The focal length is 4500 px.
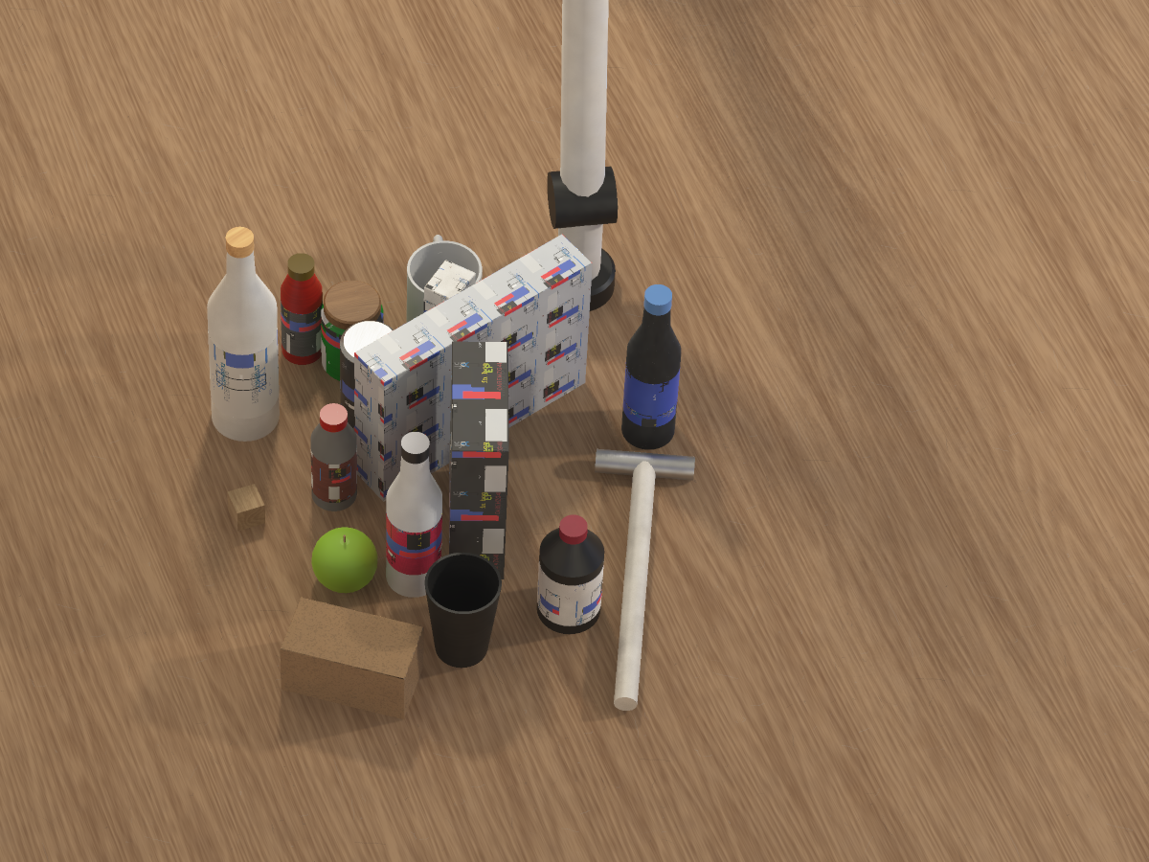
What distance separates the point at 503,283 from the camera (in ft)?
16.110

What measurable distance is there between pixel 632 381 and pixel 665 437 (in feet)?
0.331

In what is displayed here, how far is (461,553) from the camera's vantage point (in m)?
4.794

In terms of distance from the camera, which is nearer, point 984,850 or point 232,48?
point 984,850

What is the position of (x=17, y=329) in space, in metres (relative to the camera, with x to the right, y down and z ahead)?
(-0.632, -0.115, 5.114)

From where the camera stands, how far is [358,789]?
15.534 feet

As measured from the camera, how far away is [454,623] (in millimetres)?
4762

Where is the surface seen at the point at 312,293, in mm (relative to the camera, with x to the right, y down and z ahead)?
(-292, -153, 5014)

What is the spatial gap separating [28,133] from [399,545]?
810mm

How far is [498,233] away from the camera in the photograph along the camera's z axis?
17.166 ft

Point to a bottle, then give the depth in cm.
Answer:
(413, 519), 478.9 cm

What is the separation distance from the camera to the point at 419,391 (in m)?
4.874

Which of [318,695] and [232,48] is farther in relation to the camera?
[232,48]

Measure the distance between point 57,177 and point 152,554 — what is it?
568mm

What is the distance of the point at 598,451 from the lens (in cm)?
499.9

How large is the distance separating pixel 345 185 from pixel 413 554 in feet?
2.008

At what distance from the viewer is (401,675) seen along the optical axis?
473.8 centimetres

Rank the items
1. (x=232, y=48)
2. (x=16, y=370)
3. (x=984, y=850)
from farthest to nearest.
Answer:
(x=232, y=48)
(x=16, y=370)
(x=984, y=850)
